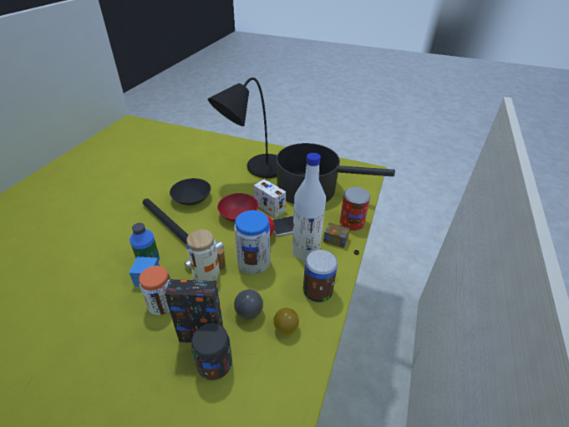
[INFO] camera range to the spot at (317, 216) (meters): 0.883
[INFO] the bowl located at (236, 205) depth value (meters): 1.134
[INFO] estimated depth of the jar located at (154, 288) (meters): 0.779
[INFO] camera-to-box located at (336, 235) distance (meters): 0.998
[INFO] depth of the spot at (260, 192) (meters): 1.098
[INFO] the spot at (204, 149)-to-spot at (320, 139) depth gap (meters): 1.466
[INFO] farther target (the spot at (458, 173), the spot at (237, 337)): spot at (458, 173)
